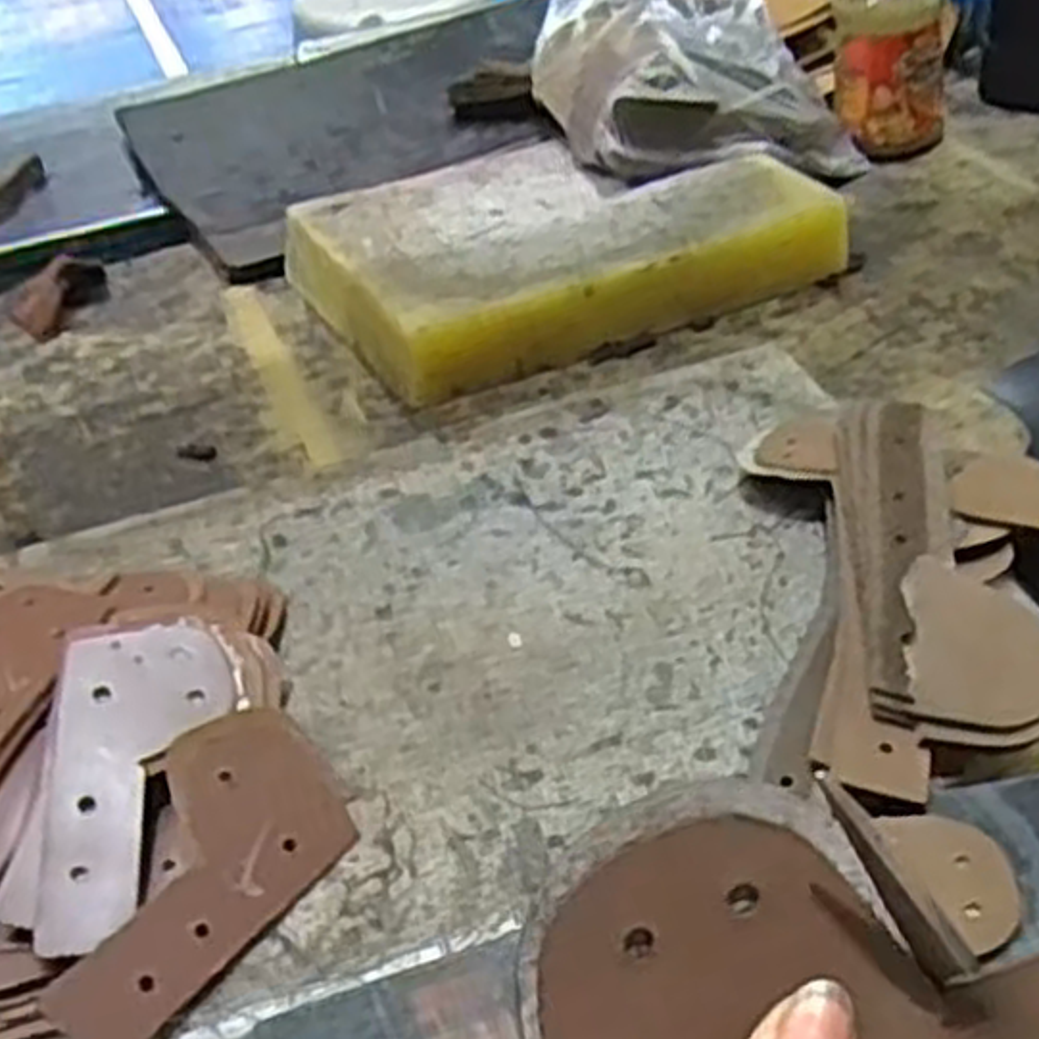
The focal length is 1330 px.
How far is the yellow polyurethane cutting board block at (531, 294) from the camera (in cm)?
84.1
